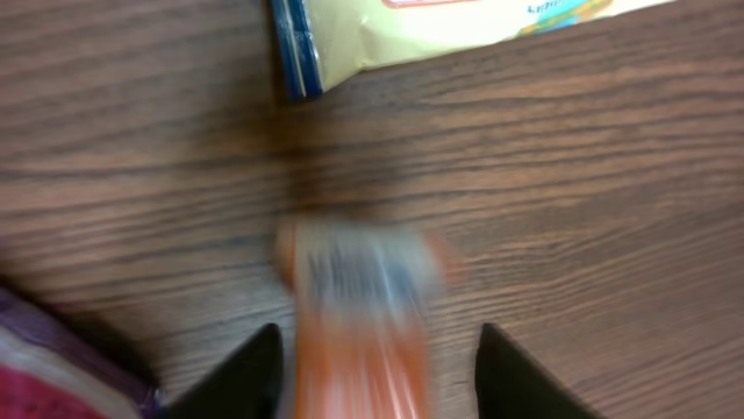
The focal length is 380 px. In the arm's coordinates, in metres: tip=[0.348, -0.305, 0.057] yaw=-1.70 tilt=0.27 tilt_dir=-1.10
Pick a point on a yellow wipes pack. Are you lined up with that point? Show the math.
Yellow wipes pack: pixel (344, 36)
Where the gripper would land: (346, 279)
Error right in the image: about 0.001 m
Error up in the image: about 0.076 m
Image right, in the arm's axes = (cos(yaw), sin(yaw)) = (cos(-1.70), sin(-1.70)) = (-0.129, -0.992)
Image up, in the arm's axes = (-sin(yaw), cos(yaw)) = (0.992, -0.129)
Move = error right * image right + error up * image up = 0.001 * (-0.129, -0.992) + 0.076 * (0.992, -0.129) = (0.075, -0.011) m
New position = tip + move = (0.348, -0.305) + (0.075, -0.011) = (0.423, -0.316) m
Distance to move = sqrt(0.075^2 + (-0.011)^2) = 0.076 m
Lined up (within 0.02 m)? 0.076 >= 0.02, so no
